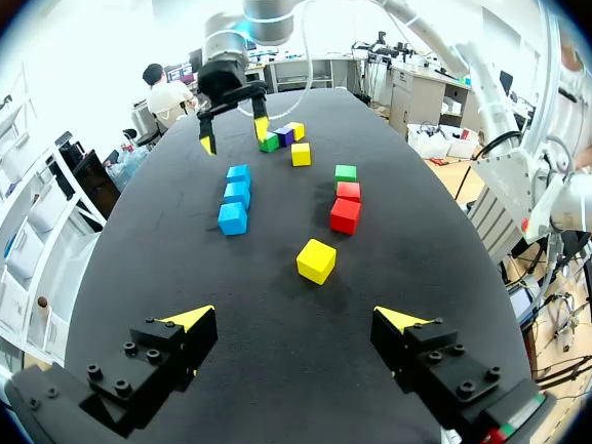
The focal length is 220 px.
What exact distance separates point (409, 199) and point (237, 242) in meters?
0.261

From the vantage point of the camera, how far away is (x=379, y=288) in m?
0.214

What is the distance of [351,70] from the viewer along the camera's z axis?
229.3cm

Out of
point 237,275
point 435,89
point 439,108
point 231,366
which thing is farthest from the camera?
point 439,108

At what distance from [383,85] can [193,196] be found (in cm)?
271.6

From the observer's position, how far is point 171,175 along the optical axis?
1.355ft

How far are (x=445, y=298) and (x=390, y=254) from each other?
0.292 ft

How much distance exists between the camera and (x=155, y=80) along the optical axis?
54.51 inches

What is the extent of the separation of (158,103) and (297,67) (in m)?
1.790

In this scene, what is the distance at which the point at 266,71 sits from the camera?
7.074ft

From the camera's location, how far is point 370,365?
160mm

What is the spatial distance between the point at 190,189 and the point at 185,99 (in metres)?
1.914

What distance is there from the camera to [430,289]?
0.203m

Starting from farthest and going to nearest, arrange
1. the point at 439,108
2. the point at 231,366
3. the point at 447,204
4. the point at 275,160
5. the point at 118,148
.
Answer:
the point at 118,148 → the point at 439,108 → the point at 275,160 → the point at 447,204 → the point at 231,366

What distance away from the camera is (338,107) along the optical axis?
576 mm

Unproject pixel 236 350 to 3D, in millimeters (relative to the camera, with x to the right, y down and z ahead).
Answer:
(-59, 127, 181)

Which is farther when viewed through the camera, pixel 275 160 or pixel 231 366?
pixel 275 160

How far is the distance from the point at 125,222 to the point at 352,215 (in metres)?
0.412

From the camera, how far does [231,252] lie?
264 millimetres

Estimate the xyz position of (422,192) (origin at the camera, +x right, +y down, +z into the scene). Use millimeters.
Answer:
(206, -51, 308)

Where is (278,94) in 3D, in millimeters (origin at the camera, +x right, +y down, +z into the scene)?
(-64, -486, 720)

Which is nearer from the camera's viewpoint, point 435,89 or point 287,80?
point 435,89

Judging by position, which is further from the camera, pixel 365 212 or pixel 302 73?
pixel 302 73
